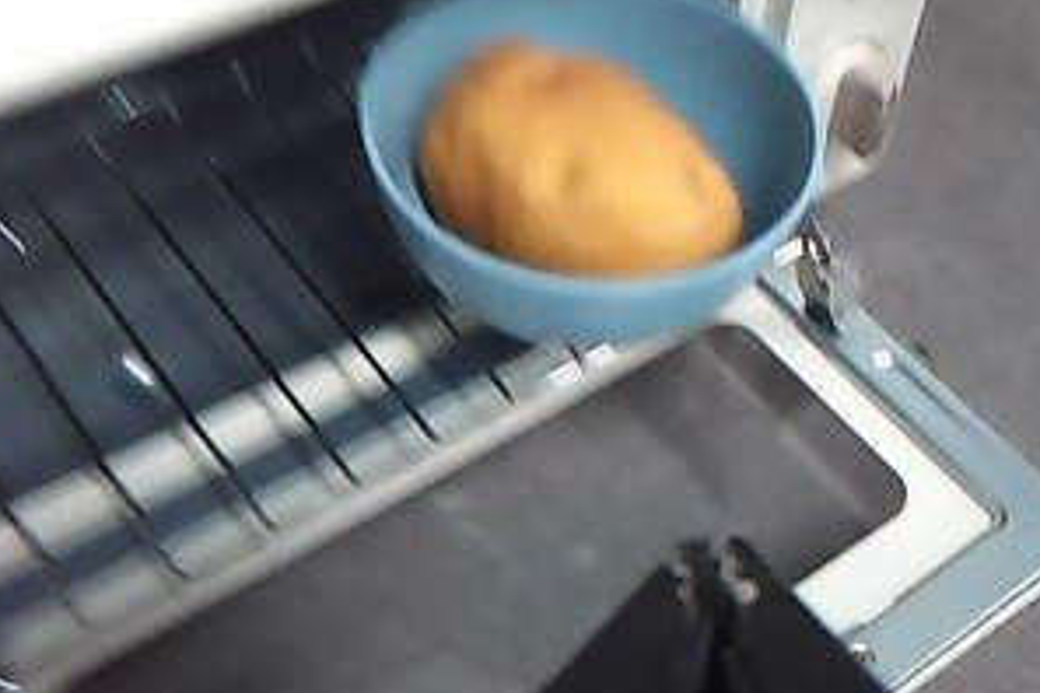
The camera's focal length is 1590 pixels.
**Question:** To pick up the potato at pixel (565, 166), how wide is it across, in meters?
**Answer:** Probably around 0.087 m.

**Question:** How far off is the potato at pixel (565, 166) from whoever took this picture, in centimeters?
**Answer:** Around 40.7 cm.

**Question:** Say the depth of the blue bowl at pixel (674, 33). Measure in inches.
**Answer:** I'd say 17.8 in.

